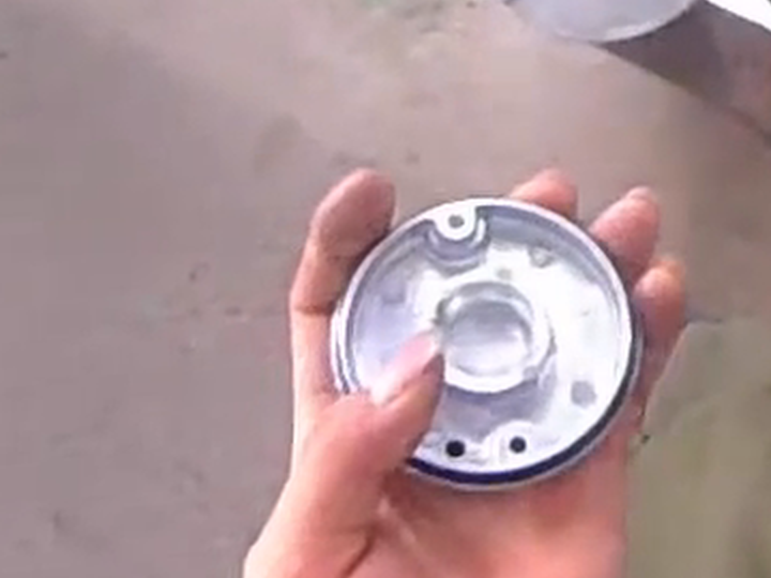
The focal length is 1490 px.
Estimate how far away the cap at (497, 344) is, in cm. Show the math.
Endpoints: (328, 344), (641, 344)
Real span ≈ 7.8 cm
Apparent span = 641 - 328 = 313 px
Distance from the camera = focal length · real span / apparent span = 1490 · 7.8 / 313 = 37.1 cm
